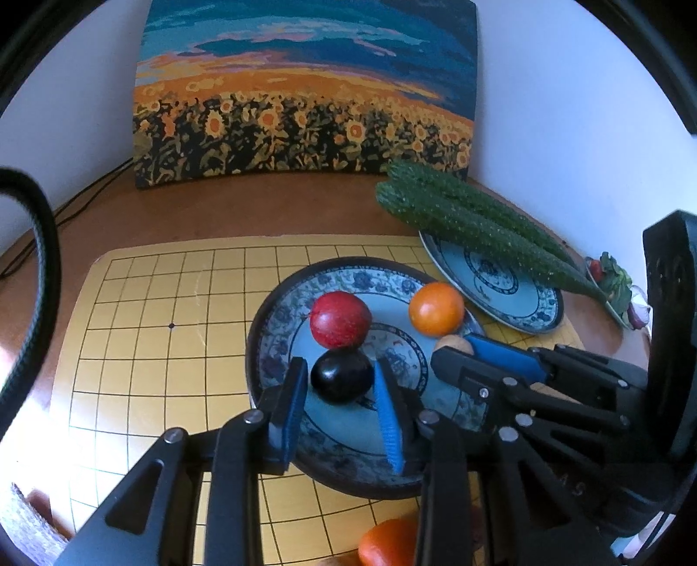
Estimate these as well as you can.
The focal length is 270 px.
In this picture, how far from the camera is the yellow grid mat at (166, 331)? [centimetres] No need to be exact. 14
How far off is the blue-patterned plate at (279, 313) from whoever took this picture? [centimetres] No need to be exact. 15
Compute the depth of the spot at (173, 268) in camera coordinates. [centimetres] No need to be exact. 17
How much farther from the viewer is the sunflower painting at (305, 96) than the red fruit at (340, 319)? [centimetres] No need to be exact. 12
